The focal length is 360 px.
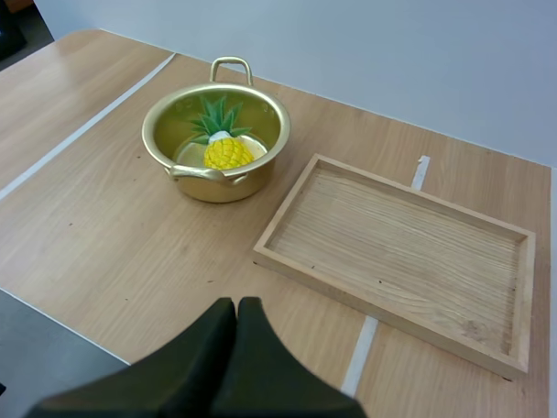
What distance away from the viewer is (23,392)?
296mm

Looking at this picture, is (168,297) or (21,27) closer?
(168,297)

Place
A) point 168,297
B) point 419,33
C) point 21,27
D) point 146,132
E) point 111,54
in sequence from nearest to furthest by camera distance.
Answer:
1. point 168,297
2. point 146,132
3. point 419,33
4. point 111,54
5. point 21,27

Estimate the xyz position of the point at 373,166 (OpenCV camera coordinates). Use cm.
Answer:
(12.5, -5.6, 47.1)

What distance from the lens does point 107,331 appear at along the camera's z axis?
1.077 feet

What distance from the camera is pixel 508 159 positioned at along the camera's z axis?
0.486 meters

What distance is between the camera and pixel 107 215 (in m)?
0.410

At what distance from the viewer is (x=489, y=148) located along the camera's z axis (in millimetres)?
499

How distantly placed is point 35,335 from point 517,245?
0.499 metres

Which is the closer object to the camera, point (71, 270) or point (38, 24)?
point (71, 270)

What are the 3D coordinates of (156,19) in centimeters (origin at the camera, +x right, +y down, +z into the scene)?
(-20.6, -31.8, 60.1)

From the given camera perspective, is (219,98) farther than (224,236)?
Yes

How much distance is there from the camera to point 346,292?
0.335 metres

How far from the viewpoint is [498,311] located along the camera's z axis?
13.50 inches

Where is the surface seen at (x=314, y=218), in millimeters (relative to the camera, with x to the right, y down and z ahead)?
(41, 11, 405)

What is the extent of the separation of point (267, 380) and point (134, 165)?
0.446 m

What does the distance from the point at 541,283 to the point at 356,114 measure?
0.320 meters

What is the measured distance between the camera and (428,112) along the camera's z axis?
1.648 ft

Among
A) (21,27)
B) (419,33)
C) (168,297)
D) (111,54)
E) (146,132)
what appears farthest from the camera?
(21,27)

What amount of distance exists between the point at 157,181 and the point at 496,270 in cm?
39.9

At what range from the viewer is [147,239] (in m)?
0.391

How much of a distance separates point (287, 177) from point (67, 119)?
334 mm

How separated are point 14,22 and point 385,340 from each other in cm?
257.5
